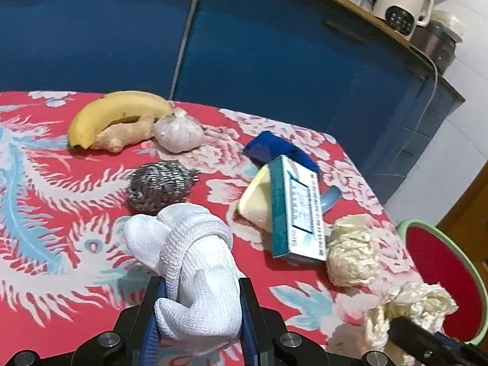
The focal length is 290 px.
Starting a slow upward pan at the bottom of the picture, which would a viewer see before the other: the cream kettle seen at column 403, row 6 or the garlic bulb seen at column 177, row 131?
the garlic bulb

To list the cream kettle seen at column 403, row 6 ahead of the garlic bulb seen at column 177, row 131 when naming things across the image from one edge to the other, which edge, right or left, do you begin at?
right

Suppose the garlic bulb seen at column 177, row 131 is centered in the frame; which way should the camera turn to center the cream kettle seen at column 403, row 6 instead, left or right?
right

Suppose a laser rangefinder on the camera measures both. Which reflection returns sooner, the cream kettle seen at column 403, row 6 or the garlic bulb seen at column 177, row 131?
the garlic bulb

